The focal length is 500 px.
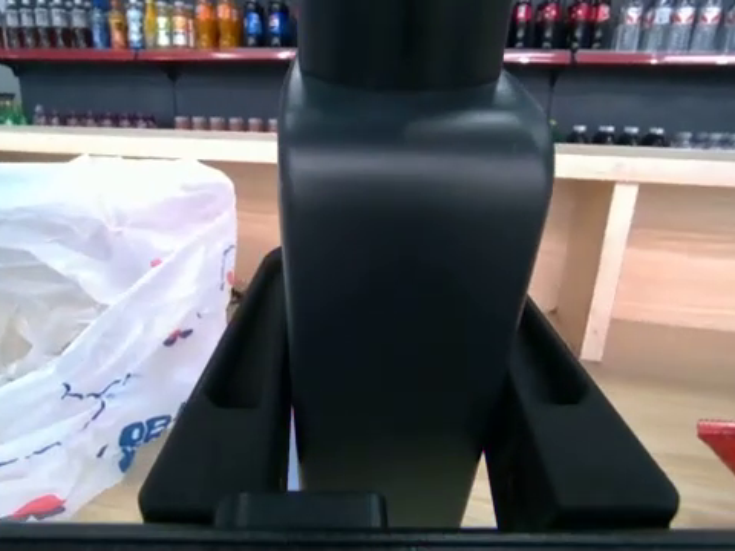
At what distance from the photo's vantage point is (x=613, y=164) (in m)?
0.389

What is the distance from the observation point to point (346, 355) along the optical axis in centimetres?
7.8

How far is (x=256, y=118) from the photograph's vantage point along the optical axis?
1893 millimetres

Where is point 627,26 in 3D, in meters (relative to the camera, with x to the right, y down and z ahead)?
(0.777, -0.749, 1.545)

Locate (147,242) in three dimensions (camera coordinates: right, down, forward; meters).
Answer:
(-0.178, -0.027, 0.400)

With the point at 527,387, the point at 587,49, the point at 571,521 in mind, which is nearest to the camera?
the point at 571,521

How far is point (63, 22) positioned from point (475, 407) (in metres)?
2.059

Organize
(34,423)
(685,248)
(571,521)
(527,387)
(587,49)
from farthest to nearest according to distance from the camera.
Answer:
(587,49)
(685,248)
(34,423)
(527,387)
(571,521)

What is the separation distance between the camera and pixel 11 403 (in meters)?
0.219

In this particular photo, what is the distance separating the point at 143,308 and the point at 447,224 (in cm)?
26.7

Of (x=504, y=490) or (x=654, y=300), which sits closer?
(x=504, y=490)

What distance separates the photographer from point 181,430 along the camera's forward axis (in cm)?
7.4

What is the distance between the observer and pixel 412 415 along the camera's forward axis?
86 millimetres

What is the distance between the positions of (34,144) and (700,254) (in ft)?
2.117

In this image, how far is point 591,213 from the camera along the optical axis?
0.438 m

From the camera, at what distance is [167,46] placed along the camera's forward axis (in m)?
1.659

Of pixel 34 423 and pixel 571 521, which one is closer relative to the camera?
pixel 571 521

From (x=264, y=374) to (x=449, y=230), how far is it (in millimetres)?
44

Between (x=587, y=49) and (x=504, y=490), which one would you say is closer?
(x=504, y=490)

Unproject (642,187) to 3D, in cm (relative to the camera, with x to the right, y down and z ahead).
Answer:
(24.3, -7.8, 45.7)

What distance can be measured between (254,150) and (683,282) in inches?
16.45

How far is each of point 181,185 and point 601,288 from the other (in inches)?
13.88

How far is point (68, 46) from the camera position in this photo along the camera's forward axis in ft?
5.444
